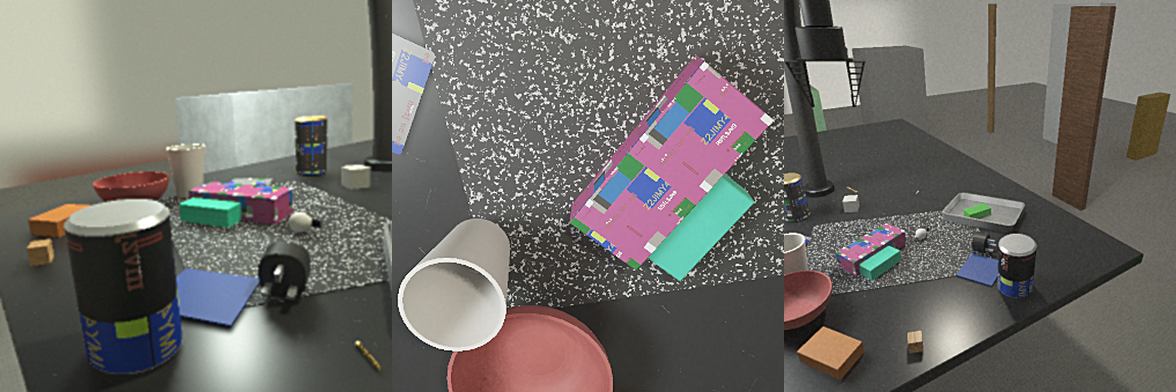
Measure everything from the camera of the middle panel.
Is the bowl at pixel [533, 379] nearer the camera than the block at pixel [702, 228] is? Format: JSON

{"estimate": false}

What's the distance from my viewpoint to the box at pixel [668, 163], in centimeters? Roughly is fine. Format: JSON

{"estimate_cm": 40}

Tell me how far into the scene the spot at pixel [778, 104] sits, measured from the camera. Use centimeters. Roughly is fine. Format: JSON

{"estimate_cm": 42}

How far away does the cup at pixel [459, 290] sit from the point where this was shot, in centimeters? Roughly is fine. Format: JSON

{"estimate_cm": 45}

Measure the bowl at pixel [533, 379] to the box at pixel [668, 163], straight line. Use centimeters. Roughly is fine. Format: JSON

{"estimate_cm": 25}

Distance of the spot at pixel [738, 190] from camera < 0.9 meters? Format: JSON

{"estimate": true}

